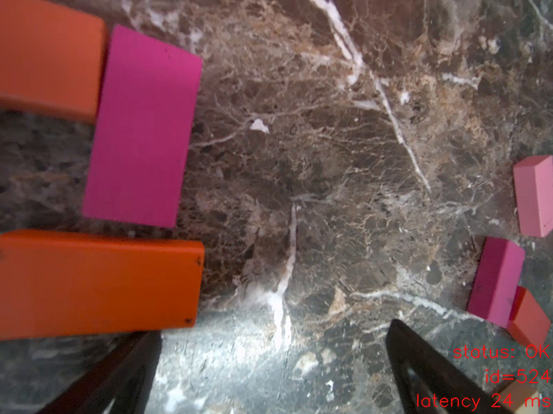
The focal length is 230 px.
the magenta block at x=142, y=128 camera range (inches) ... 3.0
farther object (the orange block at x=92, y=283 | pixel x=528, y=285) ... pixel x=528, y=285
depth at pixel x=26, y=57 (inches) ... 2.5
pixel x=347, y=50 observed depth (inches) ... 5.0
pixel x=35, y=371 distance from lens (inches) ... 3.3
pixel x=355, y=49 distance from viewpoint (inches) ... 5.1
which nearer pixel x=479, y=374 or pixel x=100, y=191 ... pixel x=100, y=191
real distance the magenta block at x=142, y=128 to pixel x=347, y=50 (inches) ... 4.5
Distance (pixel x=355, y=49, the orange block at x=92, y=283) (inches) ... 6.3
